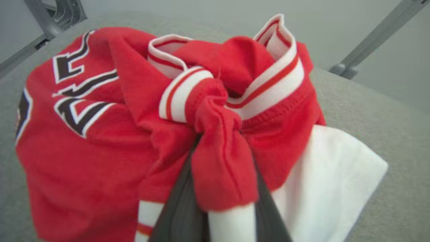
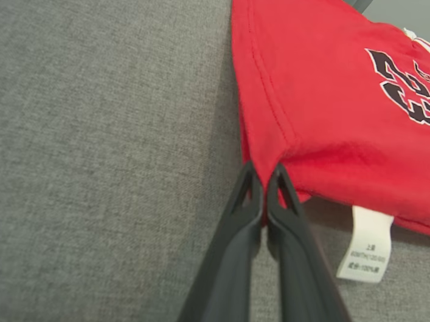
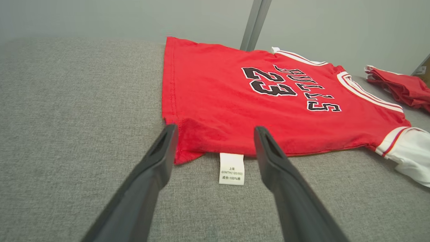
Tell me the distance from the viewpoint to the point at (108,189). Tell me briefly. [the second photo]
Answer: The scene depth at the point at (108,189) is 117 mm.
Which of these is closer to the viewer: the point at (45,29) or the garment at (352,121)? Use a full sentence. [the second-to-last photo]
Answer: Between the point at (45,29) and the garment at (352,121), the one that comes first in depth is the point at (45,29).
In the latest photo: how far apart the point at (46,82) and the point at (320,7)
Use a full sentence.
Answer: distance from the point at (46,82) to the point at (320,7) is roughly 867 mm
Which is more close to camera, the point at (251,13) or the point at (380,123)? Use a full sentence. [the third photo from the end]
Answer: Comparing the point at (251,13) and the point at (380,123), the smaller distance from the camera belongs to the point at (380,123).
